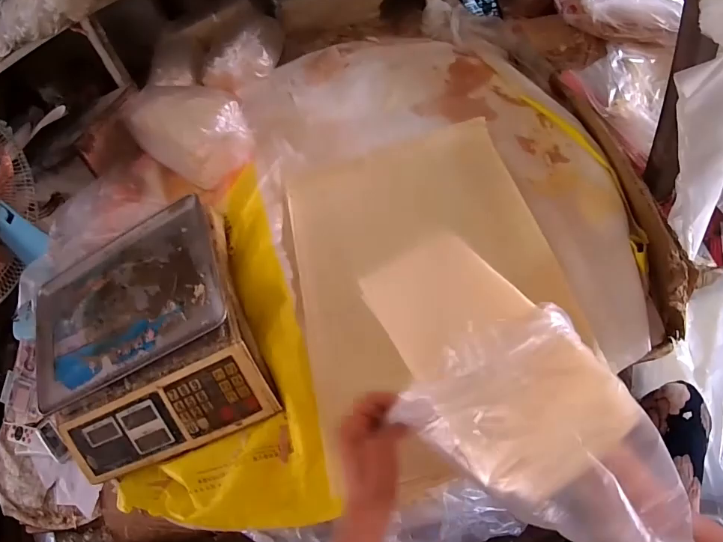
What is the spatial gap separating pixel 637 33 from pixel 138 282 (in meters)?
0.872

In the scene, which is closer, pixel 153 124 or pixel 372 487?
pixel 372 487

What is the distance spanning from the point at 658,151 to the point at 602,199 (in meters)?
0.111

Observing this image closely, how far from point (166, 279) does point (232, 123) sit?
0.976 ft

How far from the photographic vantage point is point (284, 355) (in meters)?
0.568

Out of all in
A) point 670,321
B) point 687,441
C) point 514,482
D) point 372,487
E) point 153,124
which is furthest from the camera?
point 153,124

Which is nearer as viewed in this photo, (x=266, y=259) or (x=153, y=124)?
(x=266, y=259)

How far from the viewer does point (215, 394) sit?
1.715 ft

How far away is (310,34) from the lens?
111.0 cm

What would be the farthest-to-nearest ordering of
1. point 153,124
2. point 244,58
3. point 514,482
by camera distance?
point 244,58, point 153,124, point 514,482

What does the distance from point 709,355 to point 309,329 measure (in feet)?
2.195

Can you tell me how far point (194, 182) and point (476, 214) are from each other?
18.77 inches

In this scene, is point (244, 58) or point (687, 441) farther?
point (244, 58)

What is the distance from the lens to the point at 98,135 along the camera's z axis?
0.785 metres

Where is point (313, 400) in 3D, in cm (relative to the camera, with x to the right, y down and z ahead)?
(-5.9, 15.5, 53.5)

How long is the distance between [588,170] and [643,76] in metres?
0.202

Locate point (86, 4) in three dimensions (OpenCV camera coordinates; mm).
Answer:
(-567, -508, 683)

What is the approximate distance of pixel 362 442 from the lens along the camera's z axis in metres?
0.378

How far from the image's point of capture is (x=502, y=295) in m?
0.372

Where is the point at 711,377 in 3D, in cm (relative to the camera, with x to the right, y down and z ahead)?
(56.3, 18.7, 58.2)

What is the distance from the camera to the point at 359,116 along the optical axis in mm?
761

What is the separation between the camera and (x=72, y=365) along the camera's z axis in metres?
0.523

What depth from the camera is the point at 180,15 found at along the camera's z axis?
117.5 cm
